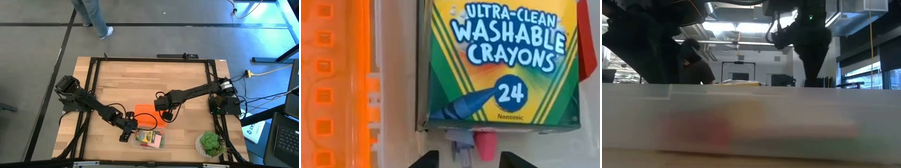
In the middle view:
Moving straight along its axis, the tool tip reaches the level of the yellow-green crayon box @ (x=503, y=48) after 2.2 centimeters.
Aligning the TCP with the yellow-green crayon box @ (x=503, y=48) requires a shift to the right.
